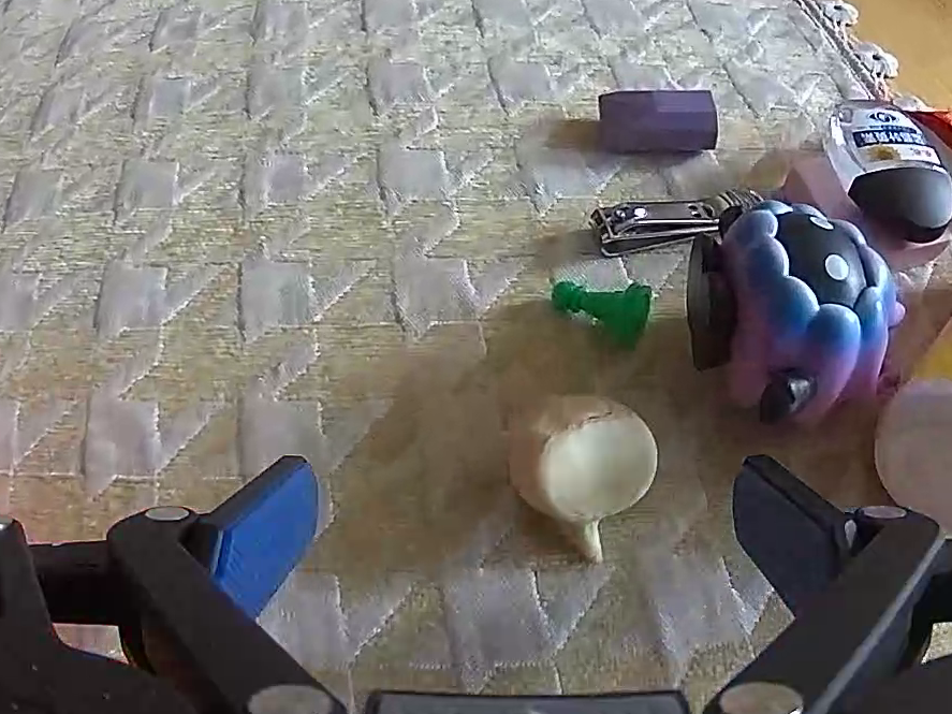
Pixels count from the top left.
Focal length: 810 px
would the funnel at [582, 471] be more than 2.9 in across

no

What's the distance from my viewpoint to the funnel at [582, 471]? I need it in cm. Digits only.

16.2

